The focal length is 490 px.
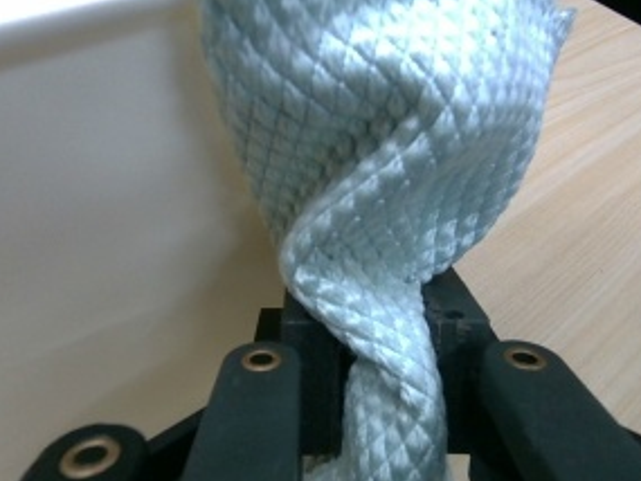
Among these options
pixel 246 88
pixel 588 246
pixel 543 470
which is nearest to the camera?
pixel 543 470

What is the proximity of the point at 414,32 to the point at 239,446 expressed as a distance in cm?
5.7

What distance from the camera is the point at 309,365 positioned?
78 mm

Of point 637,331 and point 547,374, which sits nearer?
point 547,374

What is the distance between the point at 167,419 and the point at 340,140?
0.432 feet

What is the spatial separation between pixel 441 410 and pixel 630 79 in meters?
0.342

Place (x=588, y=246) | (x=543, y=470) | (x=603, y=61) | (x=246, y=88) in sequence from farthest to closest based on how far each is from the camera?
(x=603, y=61)
(x=588, y=246)
(x=246, y=88)
(x=543, y=470)

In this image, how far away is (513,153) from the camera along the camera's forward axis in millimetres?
78

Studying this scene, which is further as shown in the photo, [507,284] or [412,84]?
[507,284]

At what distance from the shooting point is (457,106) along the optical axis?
0.067 m

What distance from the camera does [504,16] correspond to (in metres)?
0.070

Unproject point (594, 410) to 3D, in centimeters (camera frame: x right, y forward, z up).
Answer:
(3.4, 6.0, -2.1)

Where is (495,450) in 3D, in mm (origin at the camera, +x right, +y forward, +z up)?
(24, 66, -29)

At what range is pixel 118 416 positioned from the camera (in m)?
0.165

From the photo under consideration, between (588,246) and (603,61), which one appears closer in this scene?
(588,246)

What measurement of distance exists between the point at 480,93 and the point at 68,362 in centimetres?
16.5

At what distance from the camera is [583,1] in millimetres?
385

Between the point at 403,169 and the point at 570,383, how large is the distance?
0.037 meters

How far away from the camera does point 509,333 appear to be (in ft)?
0.654

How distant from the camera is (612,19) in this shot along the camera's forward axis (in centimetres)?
37.2

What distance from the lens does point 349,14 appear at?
66 millimetres

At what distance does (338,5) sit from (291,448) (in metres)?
0.057

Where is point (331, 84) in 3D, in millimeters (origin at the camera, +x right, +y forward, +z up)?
(2, 68, 22)
